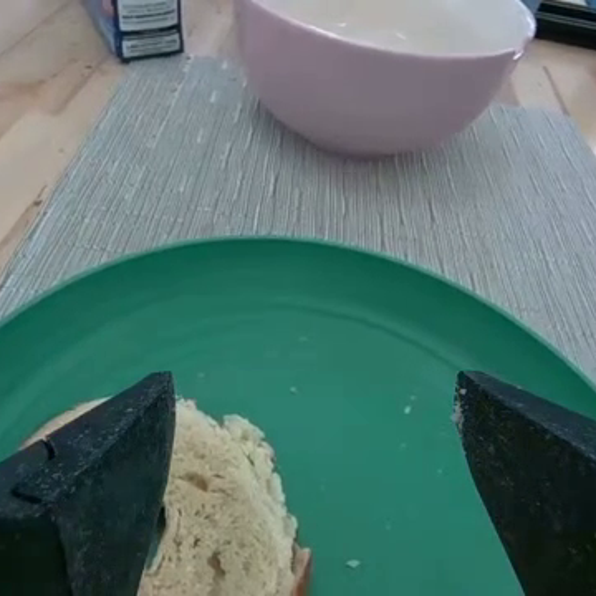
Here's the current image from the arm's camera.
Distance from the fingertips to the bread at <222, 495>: 2.8 inches.
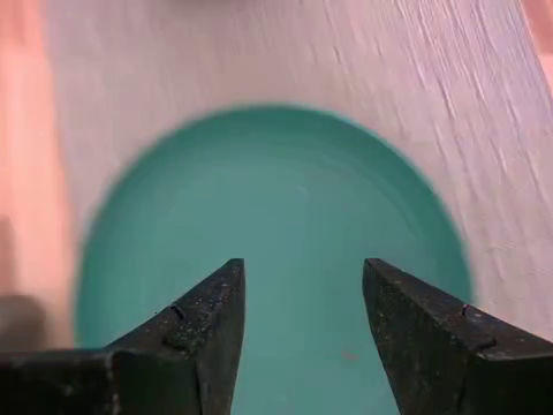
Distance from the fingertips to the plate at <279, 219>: 5.9 inches.
